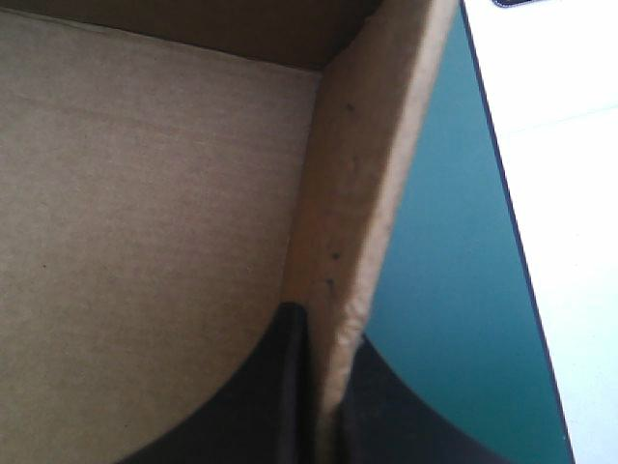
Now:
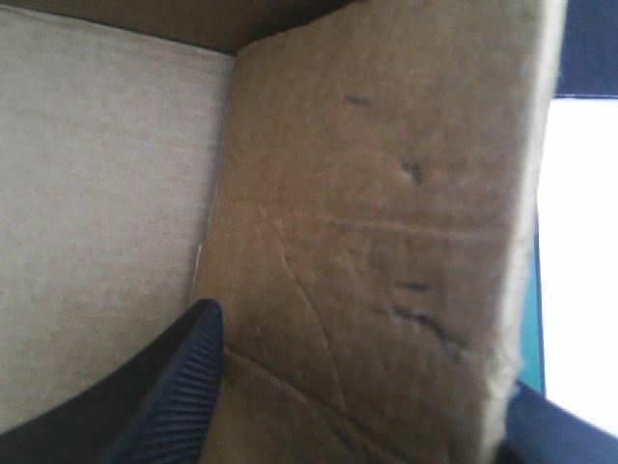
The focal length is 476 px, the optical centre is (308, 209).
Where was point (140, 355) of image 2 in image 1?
on the gripper
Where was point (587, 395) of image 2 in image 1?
[597, 276]
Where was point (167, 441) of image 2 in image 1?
on the gripper
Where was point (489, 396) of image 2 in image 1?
moved
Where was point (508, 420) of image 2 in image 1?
on the gripper
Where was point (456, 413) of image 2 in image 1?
on the gripper
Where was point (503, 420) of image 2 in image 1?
on the gripper
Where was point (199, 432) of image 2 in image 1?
on the gripper
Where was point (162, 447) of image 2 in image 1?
on the gripper
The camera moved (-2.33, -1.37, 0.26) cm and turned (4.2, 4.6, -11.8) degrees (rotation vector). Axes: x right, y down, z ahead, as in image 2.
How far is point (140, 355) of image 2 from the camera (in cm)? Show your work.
Same point in image 1: it moves with the camera, so can't triangulate
Depth ≈ 9.0 cm
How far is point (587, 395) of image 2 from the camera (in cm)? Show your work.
Same point in image 1: (597, 276)
Lens distortion: small
With the camera's turn undone = (597, 276) rotated by (-4.2, -4.6, 11.8) degrees = (529, 361)
Parallax in x = 529 − 587 = -58 px
Pixels from centre = 529 − 308 = 221 px
Depth = (focal length × move right − pixels from centre × move ahead) / parallax = (476 × (-2.33) − 221 × 0.26) / (-58) = (-1109.08 − 57.46) / (-58) = -1166.54 / (-58) = 20.1 cm
